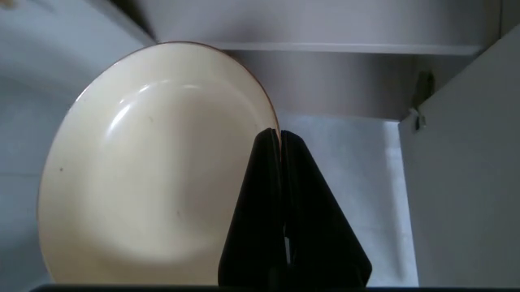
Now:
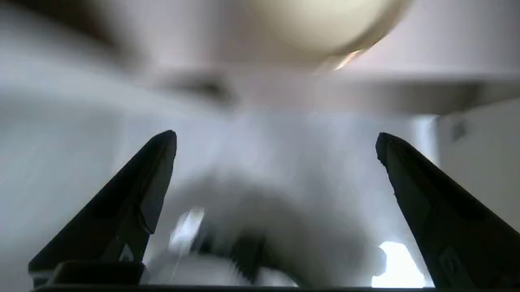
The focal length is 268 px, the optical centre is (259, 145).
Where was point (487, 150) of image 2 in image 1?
[437, 129]
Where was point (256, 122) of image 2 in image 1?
hidden
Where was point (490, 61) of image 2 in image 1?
[425, 37]
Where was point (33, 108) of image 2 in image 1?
[31, 91]
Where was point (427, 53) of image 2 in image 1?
[380, 30]
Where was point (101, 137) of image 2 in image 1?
hidden
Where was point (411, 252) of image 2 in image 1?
[383, 252]
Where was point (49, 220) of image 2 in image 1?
[25, 205]
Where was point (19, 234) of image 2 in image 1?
out of view
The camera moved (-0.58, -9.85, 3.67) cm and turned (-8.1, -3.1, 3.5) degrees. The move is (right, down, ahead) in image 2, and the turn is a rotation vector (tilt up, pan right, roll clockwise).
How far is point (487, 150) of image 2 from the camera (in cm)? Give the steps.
Same point in image 1: (437, 129)
Lens distortion: small
Without the rotation = (437, 129) rotated by (8.1, 3.1, -3.5) degrees = (460, 77)
Disparity in y = 77 - 150 = -73 px
Pixels from centre = 77 - 145 = -68 px
Depth = (focal length * move down - pixels from centre * move ahead) / disparity = (268 * (-9.85) - (-68) * 3.67) / (-73) = (-2639.8 - (-249.56)) / (-73) = -2390.24 / (-73) = 32.7 cm
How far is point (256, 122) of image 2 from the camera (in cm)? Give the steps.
Same point in image 1: hidden, so can't triangulate
Depth ~ 70.9 cm
